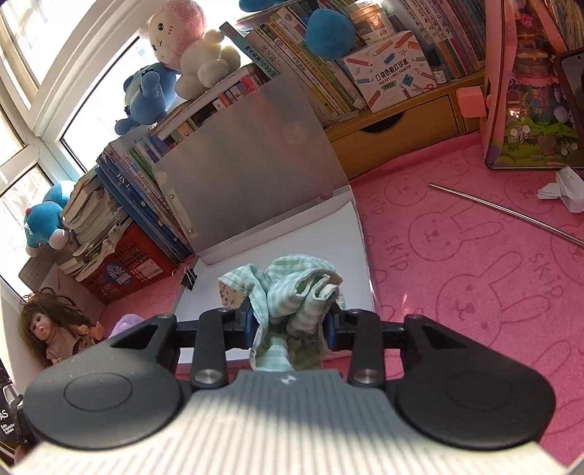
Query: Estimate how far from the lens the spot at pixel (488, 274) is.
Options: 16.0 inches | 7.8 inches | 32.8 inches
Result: 7.8 inches
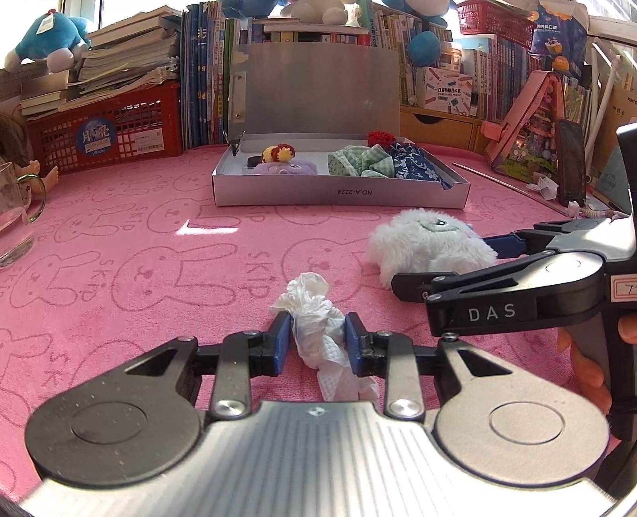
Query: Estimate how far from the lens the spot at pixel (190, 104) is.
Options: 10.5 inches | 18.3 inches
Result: 18.3 inches
